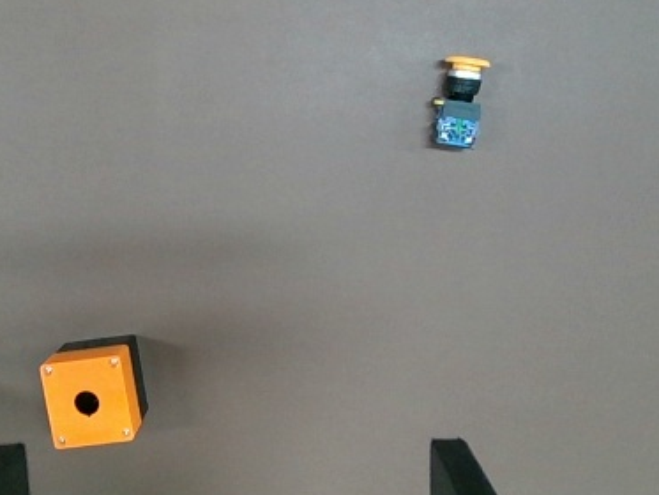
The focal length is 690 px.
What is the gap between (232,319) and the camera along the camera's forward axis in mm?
646

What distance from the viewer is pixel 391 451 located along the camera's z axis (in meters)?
0.678

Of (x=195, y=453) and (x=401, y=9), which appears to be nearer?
(x=401, y=9)

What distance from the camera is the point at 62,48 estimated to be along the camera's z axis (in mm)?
594

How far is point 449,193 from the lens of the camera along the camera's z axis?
635 millimetres

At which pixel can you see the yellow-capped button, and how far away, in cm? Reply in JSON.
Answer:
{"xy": [462, 105], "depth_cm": 59.2}

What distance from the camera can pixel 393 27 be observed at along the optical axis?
60.6 cm

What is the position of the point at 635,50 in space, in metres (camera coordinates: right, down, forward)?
(0.272, -0.177, 0.620)

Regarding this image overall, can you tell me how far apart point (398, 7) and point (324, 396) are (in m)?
0.367

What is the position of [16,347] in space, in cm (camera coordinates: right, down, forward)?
(-30.1, 9.6, 64.0)

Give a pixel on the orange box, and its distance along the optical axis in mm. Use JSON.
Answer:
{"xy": [90, 396], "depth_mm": 600}

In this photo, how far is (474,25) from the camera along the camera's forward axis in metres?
0.609

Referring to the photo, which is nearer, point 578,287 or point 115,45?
point 115,45

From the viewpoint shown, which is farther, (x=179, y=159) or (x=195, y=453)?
(x=195, y=453)

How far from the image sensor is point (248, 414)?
0.664m

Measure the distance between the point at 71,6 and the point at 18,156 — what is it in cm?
14.7

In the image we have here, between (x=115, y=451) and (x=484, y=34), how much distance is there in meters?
0.524

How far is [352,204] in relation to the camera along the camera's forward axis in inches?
24.88

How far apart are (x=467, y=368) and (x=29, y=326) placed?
0.419 meters
